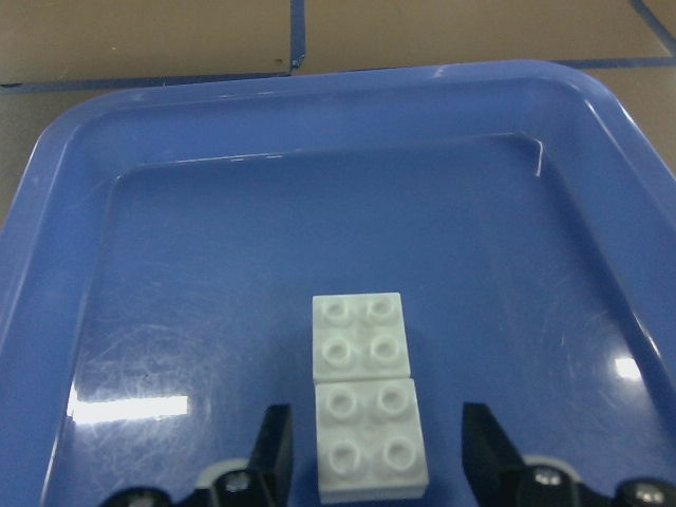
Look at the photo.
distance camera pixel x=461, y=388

roughly 175 millimetres

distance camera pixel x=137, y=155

roughly 243 millimetres

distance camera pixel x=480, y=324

roughly 190 millimetres

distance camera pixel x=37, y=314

roughly 178 millimetres

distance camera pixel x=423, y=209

roughly 227 millimetres

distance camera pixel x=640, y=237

roughly 193 millimetres

